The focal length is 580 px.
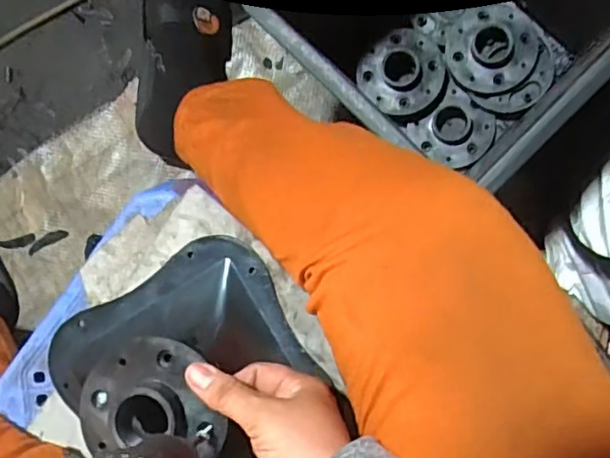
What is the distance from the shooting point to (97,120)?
2.421ft

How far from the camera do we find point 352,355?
350mm

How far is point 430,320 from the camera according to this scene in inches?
12.27

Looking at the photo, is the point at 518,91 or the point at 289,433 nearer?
the point at 289,433

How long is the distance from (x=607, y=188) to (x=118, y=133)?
561mm

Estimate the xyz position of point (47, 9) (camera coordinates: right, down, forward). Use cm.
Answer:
(-32.3, -27.5, 75.0)

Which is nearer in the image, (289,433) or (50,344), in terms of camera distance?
(289,433)

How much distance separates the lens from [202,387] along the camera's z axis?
0.35 m

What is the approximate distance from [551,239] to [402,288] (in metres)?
0.38

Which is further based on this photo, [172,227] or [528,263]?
[172,227]

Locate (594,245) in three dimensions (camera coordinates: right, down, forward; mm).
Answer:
(291, 17, 570)

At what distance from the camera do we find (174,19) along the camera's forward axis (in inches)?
25.45

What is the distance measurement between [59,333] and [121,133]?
0.34 meters

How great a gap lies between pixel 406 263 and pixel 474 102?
1.279 ft

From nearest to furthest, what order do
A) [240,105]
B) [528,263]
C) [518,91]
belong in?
[528,263] → [240,105] → [518,91]

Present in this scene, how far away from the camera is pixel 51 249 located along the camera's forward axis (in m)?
0.73

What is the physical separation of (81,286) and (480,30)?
477 mm

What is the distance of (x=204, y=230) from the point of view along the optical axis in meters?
0.45

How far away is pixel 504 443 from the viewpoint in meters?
0.29

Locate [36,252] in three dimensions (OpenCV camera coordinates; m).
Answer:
(-0.329, 0.029, 0.735)

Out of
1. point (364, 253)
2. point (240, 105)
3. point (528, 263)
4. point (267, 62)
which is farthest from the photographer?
point (267, 62)

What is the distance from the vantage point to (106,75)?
0.73 meters

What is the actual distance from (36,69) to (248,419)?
0.61 metres
